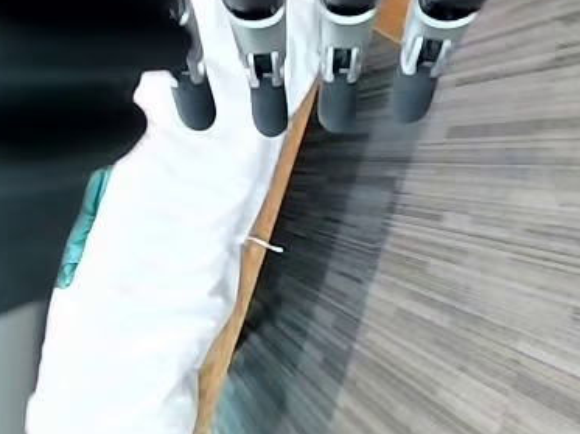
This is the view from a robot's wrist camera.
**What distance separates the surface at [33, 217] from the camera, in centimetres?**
7.9 centimetres

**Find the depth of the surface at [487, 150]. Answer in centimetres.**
83.9 centimetres

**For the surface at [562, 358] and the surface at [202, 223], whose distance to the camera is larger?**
the surface at [202, 223]

